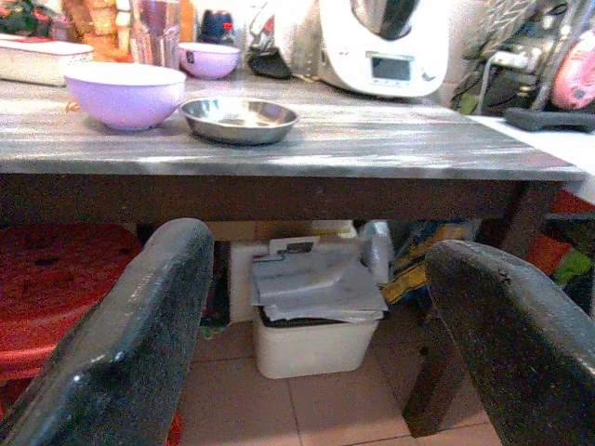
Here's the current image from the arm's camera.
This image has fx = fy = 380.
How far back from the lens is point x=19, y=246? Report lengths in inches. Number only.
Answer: 25.1
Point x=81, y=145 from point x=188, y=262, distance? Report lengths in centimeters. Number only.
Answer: 40.0
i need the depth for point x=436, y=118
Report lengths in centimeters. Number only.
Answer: 73.0
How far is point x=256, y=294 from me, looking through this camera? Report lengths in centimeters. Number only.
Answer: 89.2
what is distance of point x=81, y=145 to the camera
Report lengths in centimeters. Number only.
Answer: 40.5
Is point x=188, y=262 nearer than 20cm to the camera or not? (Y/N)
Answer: Y
